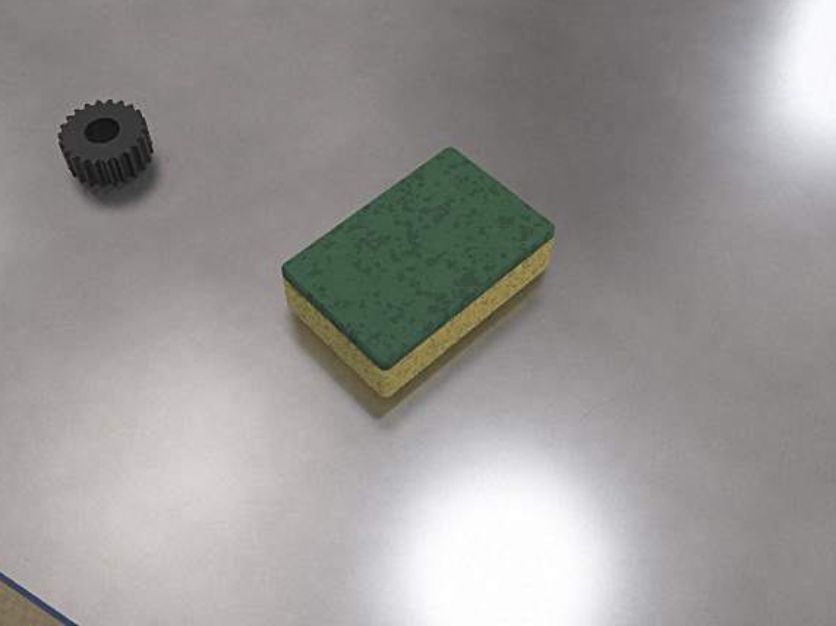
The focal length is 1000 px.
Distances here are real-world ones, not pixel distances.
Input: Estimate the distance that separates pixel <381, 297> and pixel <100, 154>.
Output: 142 mm.
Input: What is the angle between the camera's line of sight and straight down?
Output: 33 deg.
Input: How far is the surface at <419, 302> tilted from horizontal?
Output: 0 deg.
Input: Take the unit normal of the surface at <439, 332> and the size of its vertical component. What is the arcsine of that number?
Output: 1 deg.
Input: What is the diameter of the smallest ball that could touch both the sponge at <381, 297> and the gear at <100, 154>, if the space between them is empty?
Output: 94 mm.
